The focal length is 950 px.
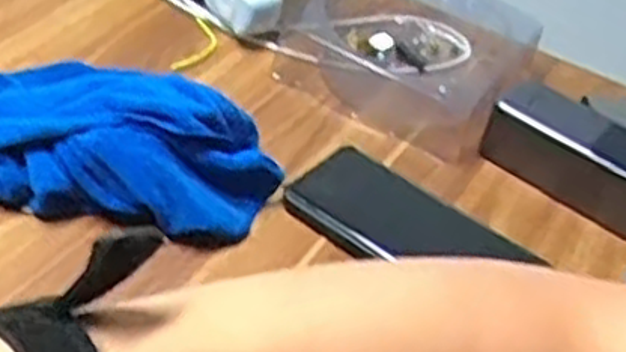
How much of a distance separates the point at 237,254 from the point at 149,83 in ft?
0.41

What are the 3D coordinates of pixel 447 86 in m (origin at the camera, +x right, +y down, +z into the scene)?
(0.109, -0.073, 0.784)

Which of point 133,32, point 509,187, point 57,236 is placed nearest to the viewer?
point 57,236

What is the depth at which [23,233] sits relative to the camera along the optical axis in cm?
58.3

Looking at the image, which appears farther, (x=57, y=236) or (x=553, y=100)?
(x=553, y=100)

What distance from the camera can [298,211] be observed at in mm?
641

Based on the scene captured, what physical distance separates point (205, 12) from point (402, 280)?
22.21 inches

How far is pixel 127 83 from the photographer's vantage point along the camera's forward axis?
0.61 m

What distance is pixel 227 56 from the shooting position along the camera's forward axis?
30.86 inches

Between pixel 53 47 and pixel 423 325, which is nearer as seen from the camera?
pixel 423 325

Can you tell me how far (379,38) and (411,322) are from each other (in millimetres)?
558

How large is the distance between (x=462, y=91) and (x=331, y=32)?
4.75 inches

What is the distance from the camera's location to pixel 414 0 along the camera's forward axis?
862 mm

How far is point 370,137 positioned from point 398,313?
1.515 ft

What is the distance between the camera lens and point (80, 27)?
2.537 ft

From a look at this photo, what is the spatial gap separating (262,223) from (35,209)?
0.490ft

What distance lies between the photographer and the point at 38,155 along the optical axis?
58.7cm

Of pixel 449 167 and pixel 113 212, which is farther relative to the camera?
pixel 449 167

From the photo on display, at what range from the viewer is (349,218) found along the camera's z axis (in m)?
0.63

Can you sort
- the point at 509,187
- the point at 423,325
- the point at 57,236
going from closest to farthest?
1. the point at 423,325
2. the point at 57,236
3. the point at 509,187

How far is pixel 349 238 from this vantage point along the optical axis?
0.62 meters

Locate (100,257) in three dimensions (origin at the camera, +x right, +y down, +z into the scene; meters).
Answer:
(-0.053, 0.021, 0.236)

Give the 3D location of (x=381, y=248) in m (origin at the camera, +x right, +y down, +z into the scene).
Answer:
(0.043, 0.046, 0.615)
